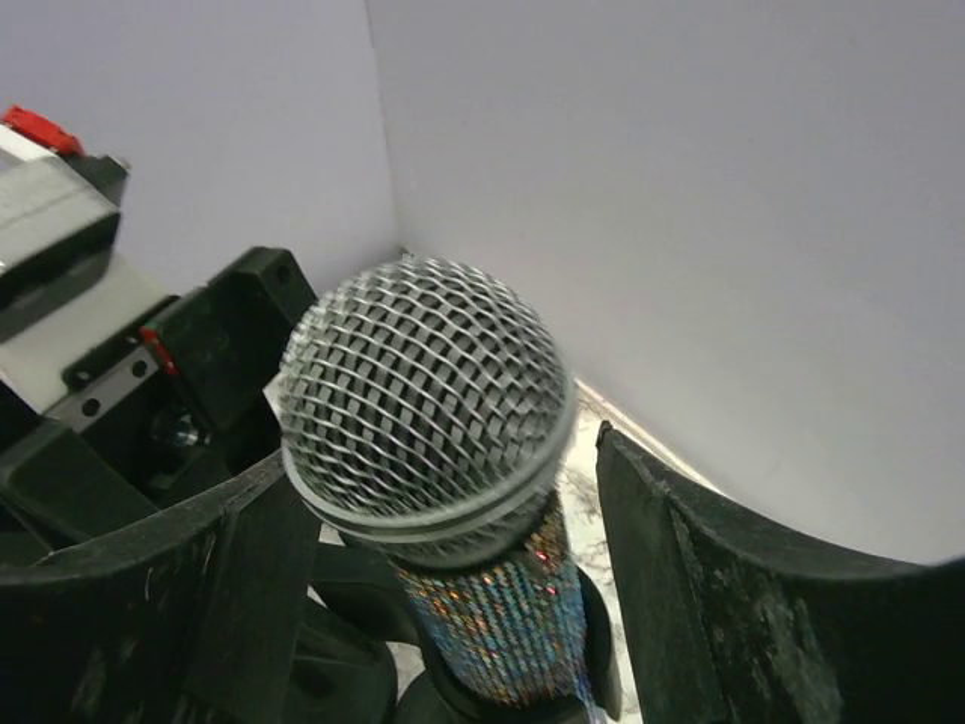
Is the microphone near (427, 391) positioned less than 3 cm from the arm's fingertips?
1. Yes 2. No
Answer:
2. No
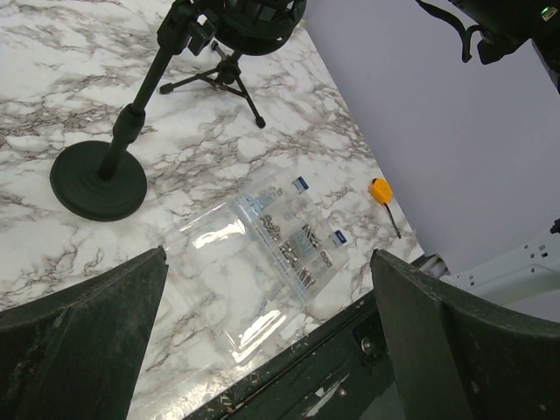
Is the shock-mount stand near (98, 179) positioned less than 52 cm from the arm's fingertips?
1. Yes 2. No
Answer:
1. Yes
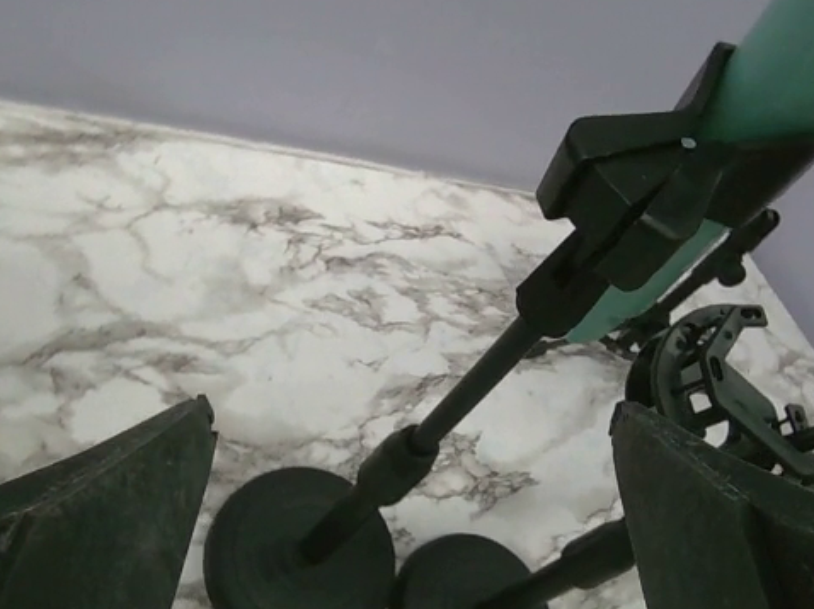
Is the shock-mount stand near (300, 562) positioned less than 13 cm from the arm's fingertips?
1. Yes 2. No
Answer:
2. No
